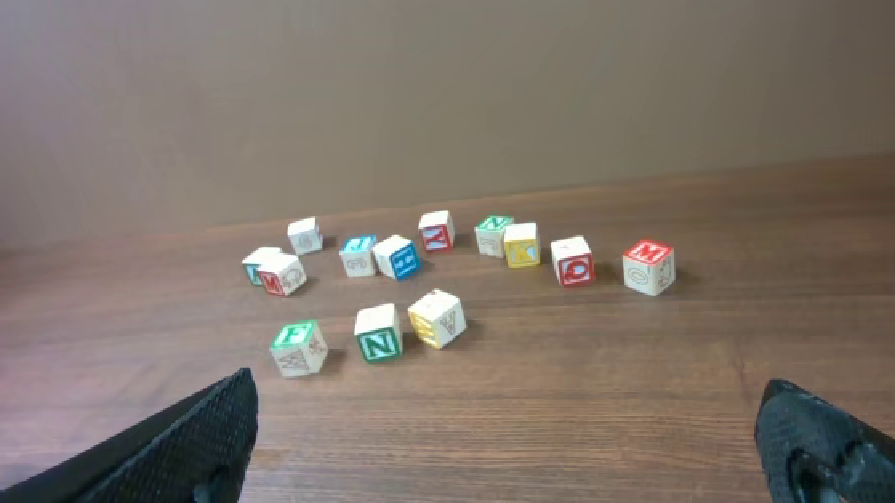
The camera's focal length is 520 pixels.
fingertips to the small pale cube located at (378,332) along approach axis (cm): 24
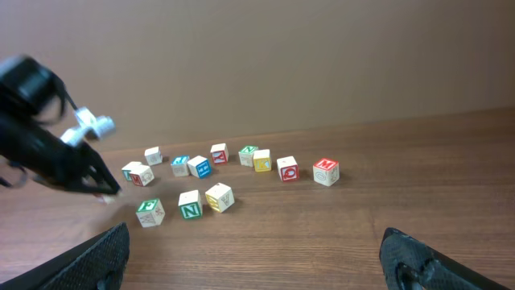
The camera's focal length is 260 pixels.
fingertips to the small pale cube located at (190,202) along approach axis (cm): 24
